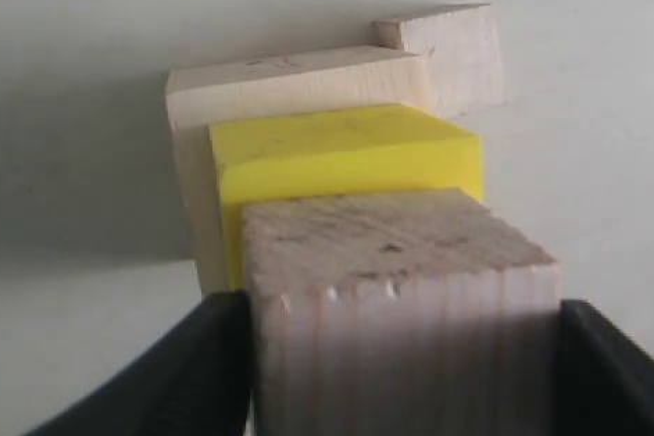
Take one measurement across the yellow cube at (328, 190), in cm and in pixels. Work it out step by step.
Physical size ~ 5.9 cm
Edges: (222, 205), (480, 171)
Size in the image = sqrt((480 - 222)**2 + (205 - 171)**2) = 260 px
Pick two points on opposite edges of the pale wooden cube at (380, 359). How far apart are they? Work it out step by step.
Physical size ~ 4.6 cm
Edges: (257, 359), (550, 359)
Size in the image = 550 - 257 = 293 px
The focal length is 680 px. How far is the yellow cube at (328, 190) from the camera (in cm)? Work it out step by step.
Distance from the camera = focal length * physical size / size in the image = 680 * 5.9 / 260 = 15.4 cm
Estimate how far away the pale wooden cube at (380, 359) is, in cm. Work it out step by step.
Distance from the camera = focal length * physical size / size in the image = 680 * 4.6 / 293 = 10.7 cm
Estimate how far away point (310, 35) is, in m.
0.279
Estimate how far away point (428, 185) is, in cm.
15.7
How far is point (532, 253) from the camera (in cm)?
11.0
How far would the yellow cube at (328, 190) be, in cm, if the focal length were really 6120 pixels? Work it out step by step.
Distance from the camera = focal length * physical size / size in the image = 6120 * 5.9 / 260 = 138.9 cm
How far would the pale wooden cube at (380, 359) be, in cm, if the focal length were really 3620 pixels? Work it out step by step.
Distance from the camera = focal length * physical size / size in the image = 3620 * 4.6 / 293 = 56.8 cm
